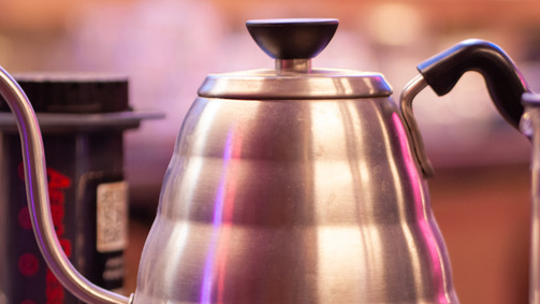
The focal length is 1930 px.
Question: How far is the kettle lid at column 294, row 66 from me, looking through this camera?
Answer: Depth: 93.1 centimeters.

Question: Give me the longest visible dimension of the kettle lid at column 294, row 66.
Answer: Probably 8.3 centimeters.

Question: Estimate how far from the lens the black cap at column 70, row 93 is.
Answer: Maybe 106.8 centimeters.

